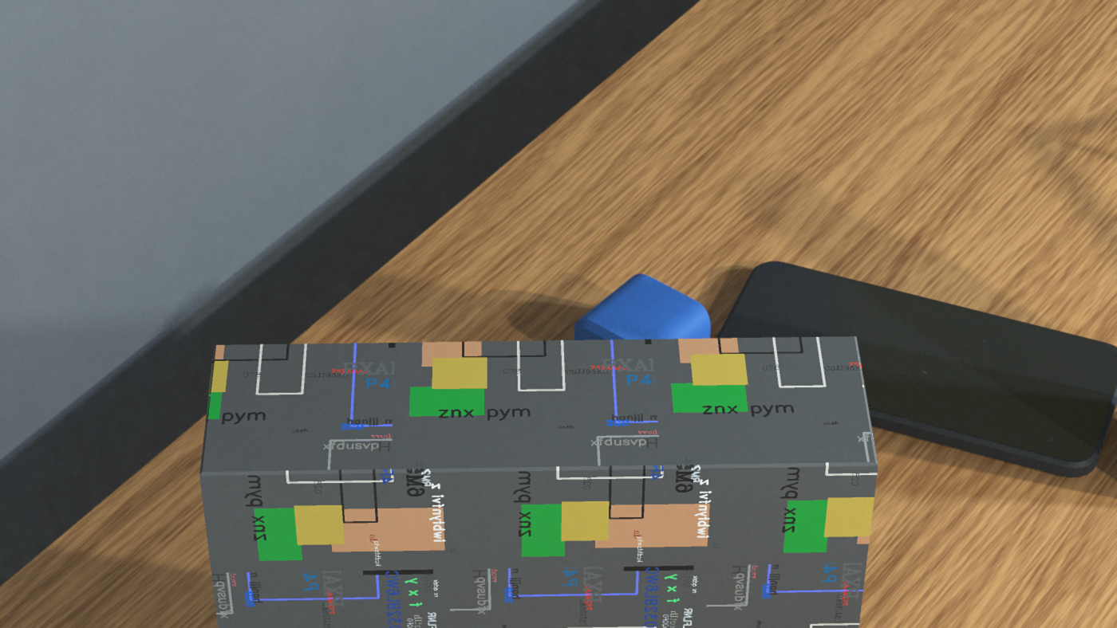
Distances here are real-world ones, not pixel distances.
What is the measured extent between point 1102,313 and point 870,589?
0.615 feet

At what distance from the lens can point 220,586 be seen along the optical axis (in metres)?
0.79

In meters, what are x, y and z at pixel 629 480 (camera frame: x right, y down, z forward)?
(0.021, 0.049, 0.765)

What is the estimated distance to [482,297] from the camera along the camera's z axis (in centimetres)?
106.1

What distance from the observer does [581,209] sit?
1104mm

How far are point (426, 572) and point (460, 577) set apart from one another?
11 mm

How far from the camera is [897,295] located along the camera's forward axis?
1.05 metres

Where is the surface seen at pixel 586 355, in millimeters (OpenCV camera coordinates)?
(8, 13, 798)

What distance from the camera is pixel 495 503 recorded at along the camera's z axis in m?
0.77

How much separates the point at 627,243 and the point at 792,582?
31.5 cm

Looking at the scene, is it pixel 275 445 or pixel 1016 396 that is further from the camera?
pixel 1016 396

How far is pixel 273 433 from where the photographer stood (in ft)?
2.53

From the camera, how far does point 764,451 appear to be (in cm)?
76.7

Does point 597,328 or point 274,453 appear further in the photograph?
point 597,328

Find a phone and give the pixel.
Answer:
(948, 366)

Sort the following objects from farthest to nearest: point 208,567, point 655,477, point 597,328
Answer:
point 597,328 > point 208,567 > point 655,477

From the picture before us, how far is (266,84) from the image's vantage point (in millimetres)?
1081

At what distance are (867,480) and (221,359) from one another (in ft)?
0.66
